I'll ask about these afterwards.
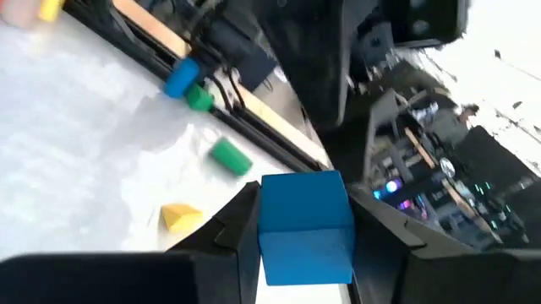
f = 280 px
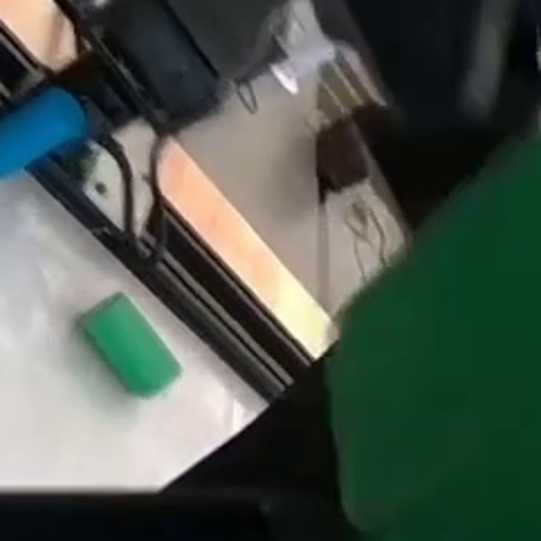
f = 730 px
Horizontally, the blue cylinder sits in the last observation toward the left.
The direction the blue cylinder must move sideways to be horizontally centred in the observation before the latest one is right.
